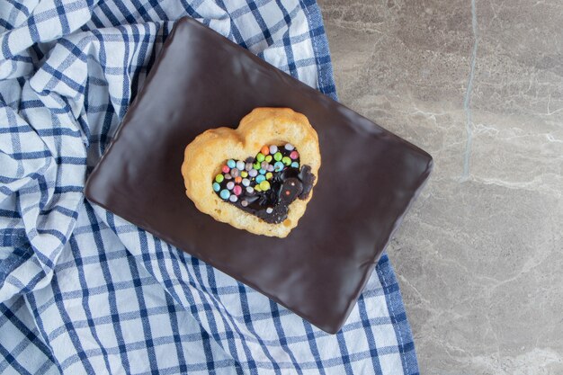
| the rectangular plate @ (334, 207) span across (m) | 0.149 |
| the heart-shaped pastry @ (255, 171) grasp width (m) | 0.099 |
| distance from the heart-shaped pastry @ (255, 171) to the rectangular plate @ (334, 207) (m) | 0.070 |
